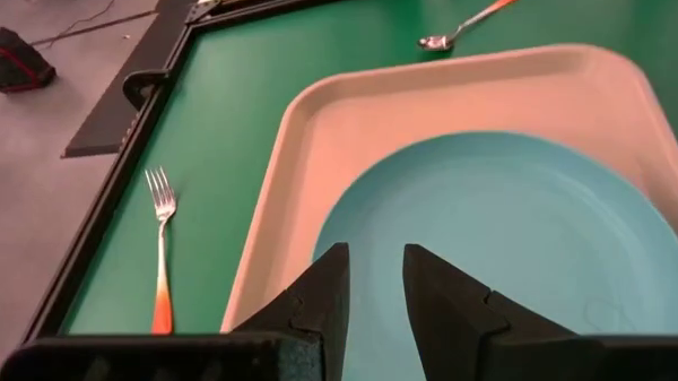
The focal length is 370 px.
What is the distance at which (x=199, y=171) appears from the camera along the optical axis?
50.0 centimetres

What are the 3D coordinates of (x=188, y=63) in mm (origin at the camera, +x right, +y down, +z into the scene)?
(-278, -233, 678)

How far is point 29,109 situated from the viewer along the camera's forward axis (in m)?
3.06

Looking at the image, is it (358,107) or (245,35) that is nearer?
(358,107)

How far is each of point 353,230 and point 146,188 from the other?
332mm

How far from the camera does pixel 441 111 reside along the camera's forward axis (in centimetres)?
43.4

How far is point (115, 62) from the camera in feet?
10.08

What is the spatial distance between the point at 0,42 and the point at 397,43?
3.83 m

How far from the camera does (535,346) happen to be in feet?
0.15

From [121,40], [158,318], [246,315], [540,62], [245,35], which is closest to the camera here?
[246,315]

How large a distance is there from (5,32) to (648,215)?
167.27 inches

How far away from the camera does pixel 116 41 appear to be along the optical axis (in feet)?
10.81

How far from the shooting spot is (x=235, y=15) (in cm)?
71.3

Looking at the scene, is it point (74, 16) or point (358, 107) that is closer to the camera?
point (358, 107)

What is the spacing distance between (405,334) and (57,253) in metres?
2.41

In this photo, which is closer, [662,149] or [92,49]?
[662,149]

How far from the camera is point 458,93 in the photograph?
17.45 inches

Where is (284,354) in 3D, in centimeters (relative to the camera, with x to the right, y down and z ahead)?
(-0.5, 1.6, 3.5)

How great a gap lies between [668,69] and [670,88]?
0.03m

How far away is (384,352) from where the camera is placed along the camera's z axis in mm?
254

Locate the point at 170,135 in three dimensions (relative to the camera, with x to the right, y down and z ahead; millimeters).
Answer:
(-261, -85, 568)

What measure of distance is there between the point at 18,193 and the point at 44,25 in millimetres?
2581

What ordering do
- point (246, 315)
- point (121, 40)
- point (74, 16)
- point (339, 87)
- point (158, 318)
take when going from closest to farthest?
point (246, 315), point (158, 318), point (339, 87), point (121, 40), point (74, 16)
